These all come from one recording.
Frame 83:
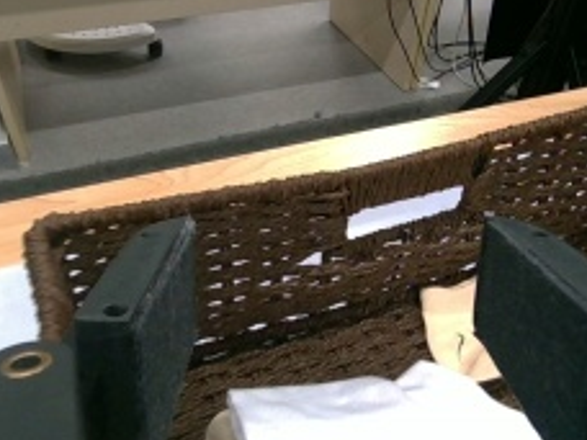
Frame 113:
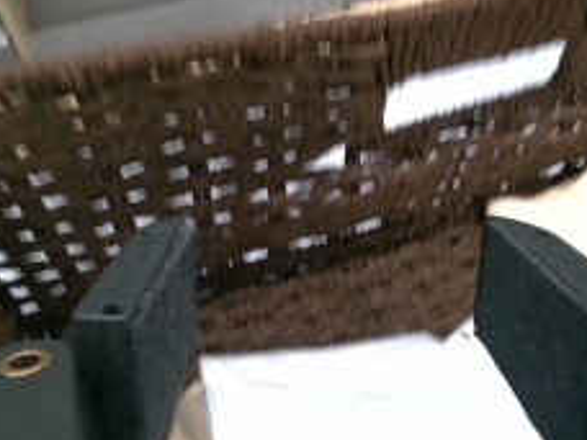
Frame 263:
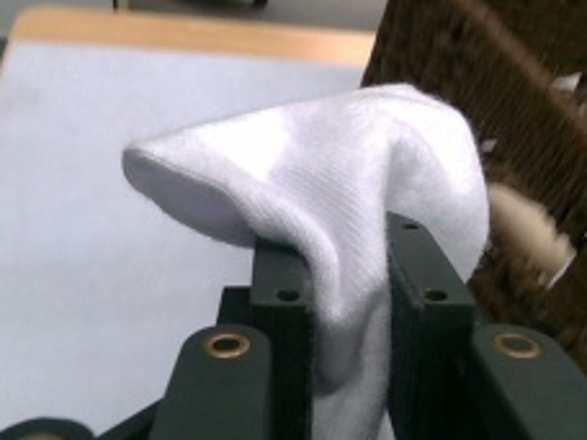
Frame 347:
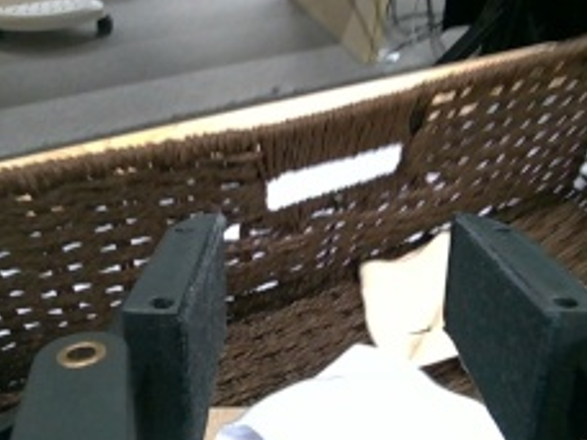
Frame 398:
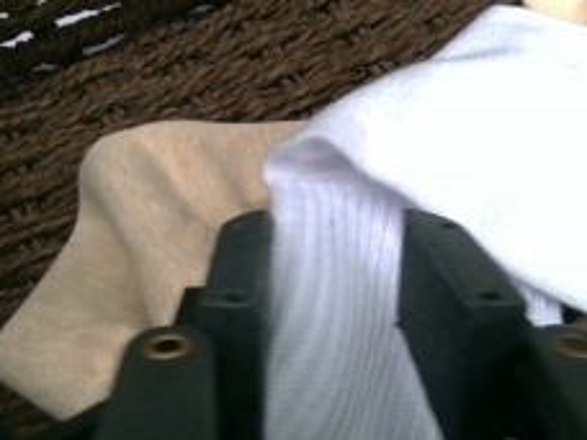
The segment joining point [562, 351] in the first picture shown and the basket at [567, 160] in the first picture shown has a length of 30.0 cm.
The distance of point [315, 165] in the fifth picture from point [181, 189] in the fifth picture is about 4.1 cm.
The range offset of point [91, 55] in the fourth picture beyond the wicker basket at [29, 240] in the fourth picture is 150.7 cm.
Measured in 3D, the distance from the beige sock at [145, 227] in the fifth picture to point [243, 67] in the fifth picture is 6.0 cm.
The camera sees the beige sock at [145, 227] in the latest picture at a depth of 12.9 cm.
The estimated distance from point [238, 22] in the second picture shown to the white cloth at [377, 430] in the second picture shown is 143.9 cm.
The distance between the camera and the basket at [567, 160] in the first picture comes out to 34.4 cm.
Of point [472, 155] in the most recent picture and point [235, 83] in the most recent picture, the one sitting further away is point [235, 83] in the most recent picture.
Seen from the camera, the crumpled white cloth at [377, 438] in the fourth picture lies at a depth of 23.4 cm.
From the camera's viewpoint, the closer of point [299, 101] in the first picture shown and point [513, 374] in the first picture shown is point [513, 374] in the first picture shown.
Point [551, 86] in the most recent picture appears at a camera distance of 11.6 cm.
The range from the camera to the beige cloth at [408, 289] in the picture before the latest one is 30.7 cm.
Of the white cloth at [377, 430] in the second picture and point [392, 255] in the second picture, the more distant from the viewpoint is point [392, 255] in the second picture.
